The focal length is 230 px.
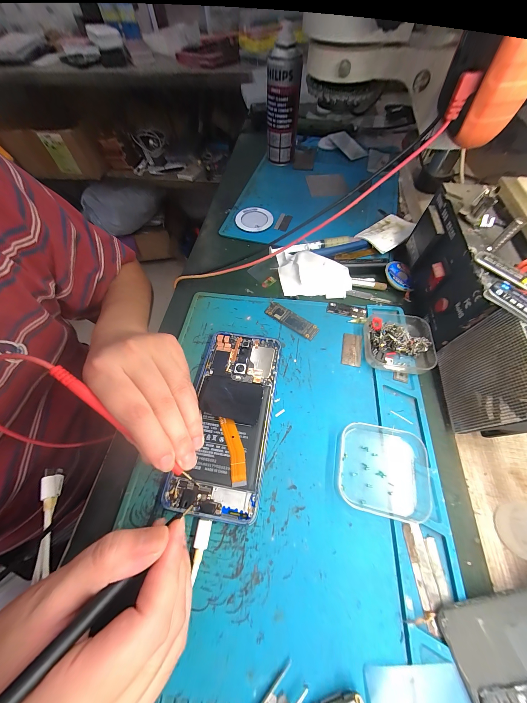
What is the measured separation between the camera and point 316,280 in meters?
0.285

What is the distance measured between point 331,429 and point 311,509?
0.064 meters

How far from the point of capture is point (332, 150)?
0.445m

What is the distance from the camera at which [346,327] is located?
260 mm

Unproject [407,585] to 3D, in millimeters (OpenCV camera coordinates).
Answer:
(96, 156, 154)

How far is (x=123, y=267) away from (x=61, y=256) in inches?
4.06

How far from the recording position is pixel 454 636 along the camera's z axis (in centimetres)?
14.2

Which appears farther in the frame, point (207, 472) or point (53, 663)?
point (207, 472)

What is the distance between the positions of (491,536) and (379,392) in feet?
0.410

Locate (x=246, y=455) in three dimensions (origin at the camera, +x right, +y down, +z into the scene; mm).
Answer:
(-14, 86, 192)

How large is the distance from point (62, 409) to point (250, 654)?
0.955 feet

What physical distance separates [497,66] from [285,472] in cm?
31.1

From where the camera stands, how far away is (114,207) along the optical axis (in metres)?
1.143

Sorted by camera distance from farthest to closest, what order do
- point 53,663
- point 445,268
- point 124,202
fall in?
1. point 124,202
2. point 445,268
3. point 53,663

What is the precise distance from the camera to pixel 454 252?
0.690 feet

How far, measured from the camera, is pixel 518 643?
5.33 inches

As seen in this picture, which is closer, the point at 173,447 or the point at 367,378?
the point at 173,447

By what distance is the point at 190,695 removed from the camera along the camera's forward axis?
0.136 metres

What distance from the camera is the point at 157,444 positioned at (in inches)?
6.30

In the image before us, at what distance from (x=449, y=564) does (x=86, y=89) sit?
1.296 m

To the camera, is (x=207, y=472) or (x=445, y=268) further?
(x=445, y=268)

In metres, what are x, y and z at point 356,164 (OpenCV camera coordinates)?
(0.168, -0.335, 0.415)

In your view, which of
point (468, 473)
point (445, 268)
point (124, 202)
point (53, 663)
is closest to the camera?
point (53, 663)
